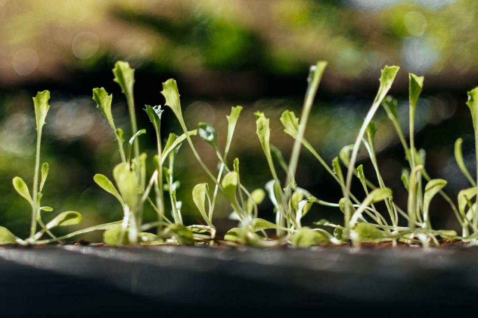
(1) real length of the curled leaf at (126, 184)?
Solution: 1.4 cm
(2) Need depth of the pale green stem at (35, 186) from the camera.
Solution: 20.5 cm
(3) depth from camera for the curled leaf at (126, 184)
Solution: 18.0 cm
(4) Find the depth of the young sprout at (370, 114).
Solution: 20.7 cm
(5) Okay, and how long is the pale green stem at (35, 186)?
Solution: 3.8 cm
